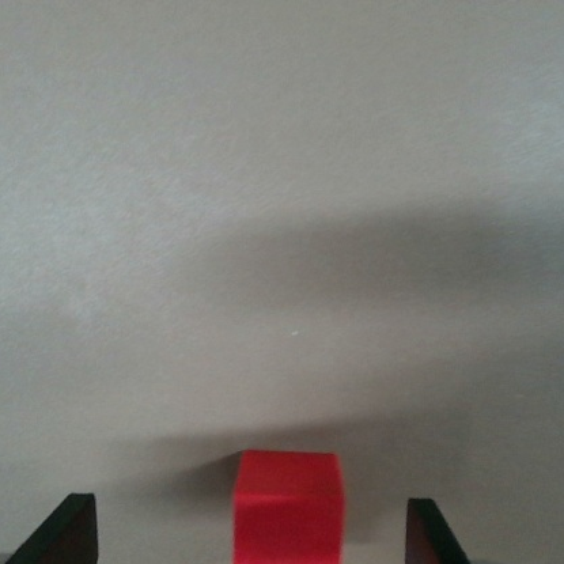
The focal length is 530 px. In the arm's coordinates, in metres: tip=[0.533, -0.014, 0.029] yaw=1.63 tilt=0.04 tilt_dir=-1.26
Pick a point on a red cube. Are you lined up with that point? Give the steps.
Red cube: at (288, 523)
Going straight down, the gripper lands at: (252, 531)
Error right in the image ≈ 0.011 m
Error up in the image ≈ 0.005 m
Image right, in the arm's axes = (cos(yaw), sin(yaw)) = (cos(1.63), sin(1.63)) = (-0.059, 0.998)
Image up, in the arm's axes = (-sin(yaw), cos(yaw)) = (-0.998, -0.059)
Move = error right × image right + error up × image up = 0.011 × (-0.059, 0.998) + 0.005 × (-0.998, -0.059) = (-0.006, 0.011) m
Goal = tip + move = (0.533, -0.014) + (-0.006, 0.011) = (0.527, -0.003) m
Distance to move = √((-0.006)² + 0.011²) = 0.013 m
Lined up (within 0.02 m)? 0.013 < 0.02, so yes
